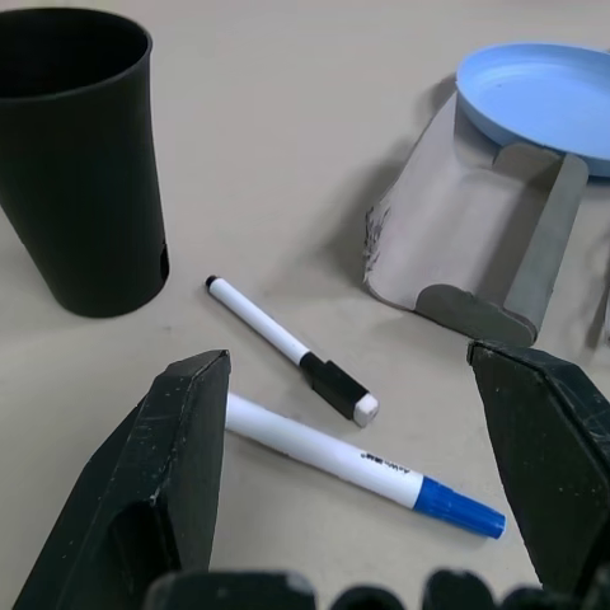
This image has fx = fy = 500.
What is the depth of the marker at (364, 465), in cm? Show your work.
True size ≈ 1.2 cm
Edge pixels: (356, 484), (370, 453)
Size in pixels = sqrt((370 - 356)^2 + (484 - 453)^2) = 34 px
Depth = focal length * true size / size in pixels = 500 * 1.2 / 34 = 17.6 cm
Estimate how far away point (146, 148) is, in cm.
18.5
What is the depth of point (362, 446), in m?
0.190
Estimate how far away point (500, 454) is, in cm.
9.4
